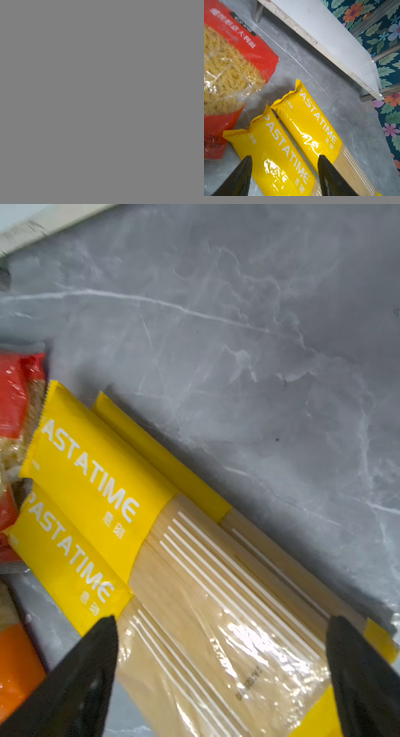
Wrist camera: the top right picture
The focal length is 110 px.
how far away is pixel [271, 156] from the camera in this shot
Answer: It's about 0.157 meters away.
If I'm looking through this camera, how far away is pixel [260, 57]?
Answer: 0.180 meters, roughly.
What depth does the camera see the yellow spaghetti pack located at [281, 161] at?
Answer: That's 0.166 meters.
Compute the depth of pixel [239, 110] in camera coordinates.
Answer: About 0.148 meters.
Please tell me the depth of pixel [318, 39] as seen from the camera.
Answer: Close to 0.281 meters.
